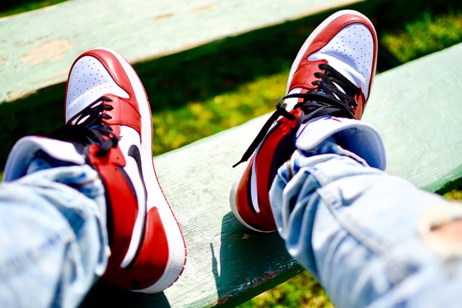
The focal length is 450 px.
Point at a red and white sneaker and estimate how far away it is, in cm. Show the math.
Pixel: (119, 168)
Edges: (79, 57), (158, 290)
Apparent size = sqrt((158 - 79)^2 + (290 - 57)^2) = 246 px
Actual size ≈ 28.0 cm
Depth = focal length * actual size / apparent size = 450 * 28.0 / 246 = 51.2 cm
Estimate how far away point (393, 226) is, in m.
0.395
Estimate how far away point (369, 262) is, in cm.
39.5
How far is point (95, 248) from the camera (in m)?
0.420
